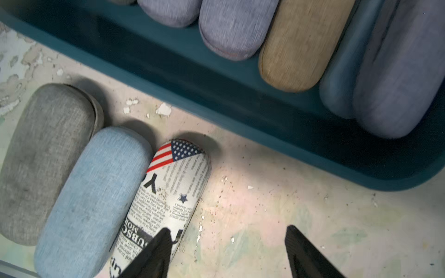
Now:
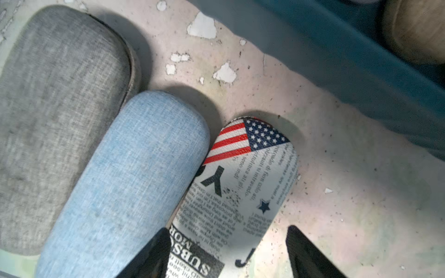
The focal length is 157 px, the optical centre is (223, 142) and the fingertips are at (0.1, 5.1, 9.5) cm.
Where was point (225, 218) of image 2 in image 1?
[158, 209]
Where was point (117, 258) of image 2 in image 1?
[87, 241]
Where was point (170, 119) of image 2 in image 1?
[119, 145]
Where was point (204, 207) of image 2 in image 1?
[145, 202]
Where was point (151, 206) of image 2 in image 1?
[108, 202]
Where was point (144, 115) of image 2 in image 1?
[102, 144]
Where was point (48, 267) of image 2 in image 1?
[42, 249]
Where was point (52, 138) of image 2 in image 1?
[45, 163]
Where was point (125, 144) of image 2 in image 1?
[90, 163]
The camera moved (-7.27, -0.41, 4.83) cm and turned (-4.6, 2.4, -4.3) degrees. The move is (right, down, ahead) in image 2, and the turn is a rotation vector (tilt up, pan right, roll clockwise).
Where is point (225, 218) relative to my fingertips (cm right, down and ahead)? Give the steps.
Match in image 1: (158, 209)
Lens distortion: small
Without the rotation = (158, 209) rotated by (4.6, -2.4, 4.3) degrees = (148, 190)
Parallax in x = 148 − 225 = -77 px
Pixels from centre = 148 − 223 = -75 px
Depth = (focal length × move right − pixels from centre × move ahead) ÷ parallax = (157 × (-7.27) − (-75) × 4.83) ÷ (-77) = (-1141.39 − (-362.25)) ÷ (-77) = -779.14 ÷ (-77) = 10.1 cm
Right of the camera ≈ 0.1 cm
Down from the camera ≈ 4.6 cm
From the fingertips = (right, down, depth) − fingertips = (0.1, 4.6, 10.1) − (0.1, 5.1, 9.5) = (0.0, -0.5, 0.6) cm
If I closed now, would that point be between the fingertips? maybe
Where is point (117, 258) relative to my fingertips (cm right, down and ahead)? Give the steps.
Match in image 1: (87, 241)
Lens distortion: small
Without the rotation = (87, 241) rotated by (4.6, -2.4, 4.3) degrees = (75, 217)
Parallax in x = 75 − 117 = -42 px
Pixels from centre = 75 − 223 = -148 px
Depth = (focal length × move right − pixels from centre × move ahead) ÷ parallax = (157 × (-7.27) − (-148) × 4.83) ÷ (-42) = (-1141.39 − (-714.84)) ÷ (-42) = -426.55 ÷ (-42) = 10.2 cm
Right of the camera ≈ -7.0 cm
Down from the camera ≈ 7.1 cm
From the fingertips = (right, down, depth) − fingertips = (-7.0, 7.1, 10.2) − (0.1, 5.1, 9.5) = (-7.1, 2.0, 0.7) cm
If I closed now, would that point be between the fingertips? no
